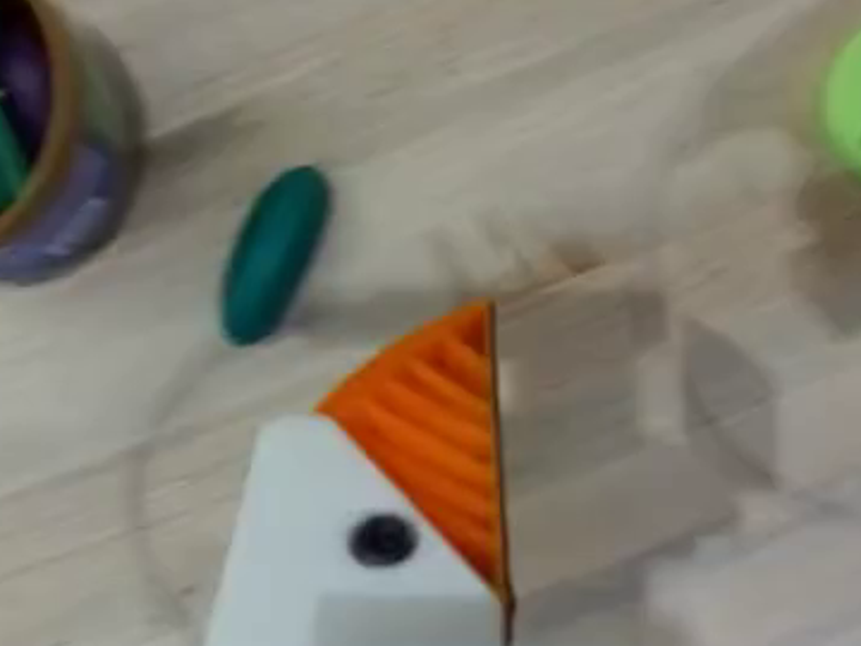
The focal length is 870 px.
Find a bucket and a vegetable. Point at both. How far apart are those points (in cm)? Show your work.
Bucket: at (58, 180), depth ≈ 36.4 cm
Vegetable: at (278, 252), depth ≈ 40.6 cm
Gap in the image plane ≈ 8.6 cm
Depth gap = 40.6 - 36.4 = 4.2 cm
Total distance = √(gap in the image plane² + depth gap²) = √(8.6² + 4.2²) = 9.6 cm
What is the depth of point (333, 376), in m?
0.44
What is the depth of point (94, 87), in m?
0.39
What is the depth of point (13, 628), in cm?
42.5
